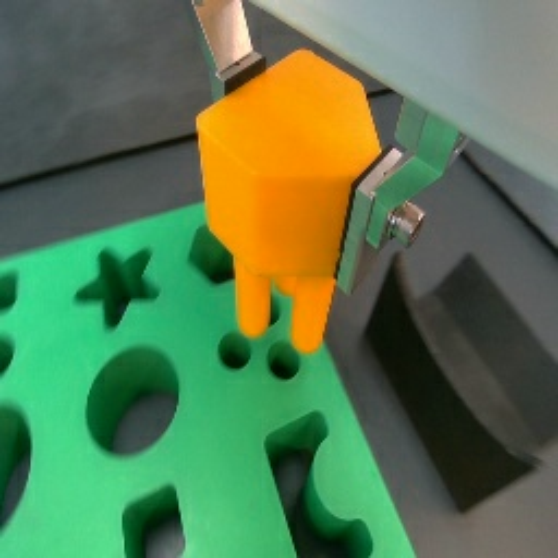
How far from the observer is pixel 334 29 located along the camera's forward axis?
78mm

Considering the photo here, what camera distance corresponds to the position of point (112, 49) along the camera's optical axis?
14.22 inches

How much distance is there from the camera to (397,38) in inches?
2.70

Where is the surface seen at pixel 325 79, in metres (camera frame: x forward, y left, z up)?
(0.142, -0.022, 0.064)

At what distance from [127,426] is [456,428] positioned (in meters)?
0.217

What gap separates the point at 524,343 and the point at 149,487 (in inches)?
10.78

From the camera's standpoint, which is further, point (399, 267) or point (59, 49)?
point (59, 49)

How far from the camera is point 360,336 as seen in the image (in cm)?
29.0

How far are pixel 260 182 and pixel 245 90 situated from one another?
0.040 metres

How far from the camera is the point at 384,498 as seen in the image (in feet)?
0.596

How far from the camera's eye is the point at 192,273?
24.6cm

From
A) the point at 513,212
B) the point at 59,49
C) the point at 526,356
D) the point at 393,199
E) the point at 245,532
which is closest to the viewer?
the point at 393,199

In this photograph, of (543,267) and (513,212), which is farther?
(513,212)

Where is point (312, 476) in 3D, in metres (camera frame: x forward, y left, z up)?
(0.186, -0.022, -0.080)

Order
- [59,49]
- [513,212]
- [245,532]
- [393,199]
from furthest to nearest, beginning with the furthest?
[513,212]
[59,49]
[245,532]
[393,199]

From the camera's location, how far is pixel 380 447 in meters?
0.245

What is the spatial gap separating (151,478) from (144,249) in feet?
0.417

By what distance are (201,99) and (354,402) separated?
1.013 ft

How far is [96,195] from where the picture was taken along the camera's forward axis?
350 millimetres

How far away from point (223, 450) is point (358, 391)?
0.400ft

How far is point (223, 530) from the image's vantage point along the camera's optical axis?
0.555ft

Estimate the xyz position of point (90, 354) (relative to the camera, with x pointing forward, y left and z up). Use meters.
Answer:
(0.210, 0.113, -0.034)

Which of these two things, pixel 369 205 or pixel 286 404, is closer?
pixel 369 205
